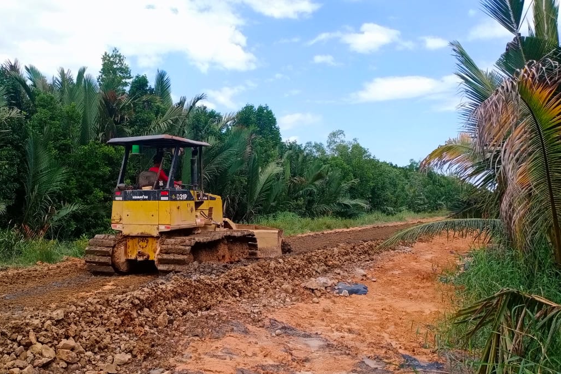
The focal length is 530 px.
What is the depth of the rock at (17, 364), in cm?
473.4
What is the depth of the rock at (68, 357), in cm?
504.7
